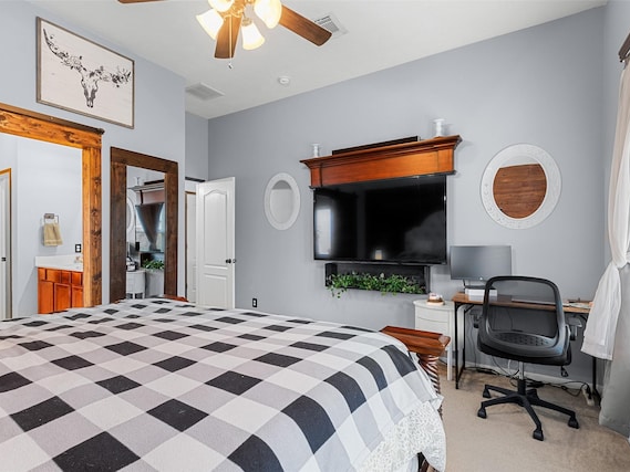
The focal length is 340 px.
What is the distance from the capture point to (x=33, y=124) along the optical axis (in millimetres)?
2594

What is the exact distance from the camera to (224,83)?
395 cm

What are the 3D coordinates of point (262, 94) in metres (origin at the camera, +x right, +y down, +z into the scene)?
(-0.66, -1.80, 4.27)

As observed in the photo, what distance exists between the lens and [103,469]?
584 millimetres

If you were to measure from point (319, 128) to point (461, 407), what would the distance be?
324 cm

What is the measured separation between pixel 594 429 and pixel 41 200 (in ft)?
17.1

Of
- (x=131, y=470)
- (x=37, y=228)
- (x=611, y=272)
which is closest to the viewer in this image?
(x=131, y=470)

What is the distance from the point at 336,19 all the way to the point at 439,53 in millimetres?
1203

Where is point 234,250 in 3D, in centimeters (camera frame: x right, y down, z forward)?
(-111, 20, 460)

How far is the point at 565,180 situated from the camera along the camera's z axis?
283 cm

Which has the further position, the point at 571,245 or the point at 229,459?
the point at 571,245

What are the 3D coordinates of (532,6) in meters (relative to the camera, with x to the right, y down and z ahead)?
(1.73, -1.84, 2.68)

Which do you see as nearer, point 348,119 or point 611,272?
point 611,272

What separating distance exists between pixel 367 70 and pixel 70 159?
3.38 metres

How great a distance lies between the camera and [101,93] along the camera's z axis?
302 centimetres

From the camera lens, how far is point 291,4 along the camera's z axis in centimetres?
267

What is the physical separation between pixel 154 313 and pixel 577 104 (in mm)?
3544

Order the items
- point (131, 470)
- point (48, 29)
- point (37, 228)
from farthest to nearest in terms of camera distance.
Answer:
point (37, 228), point (48, 29), point (131, 470)

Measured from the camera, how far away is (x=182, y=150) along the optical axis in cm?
376

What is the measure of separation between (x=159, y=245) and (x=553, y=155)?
3790 millimetres

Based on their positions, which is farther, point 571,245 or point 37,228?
point 37,228

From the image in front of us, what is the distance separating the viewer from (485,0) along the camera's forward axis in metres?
2.63

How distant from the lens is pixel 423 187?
336 cm
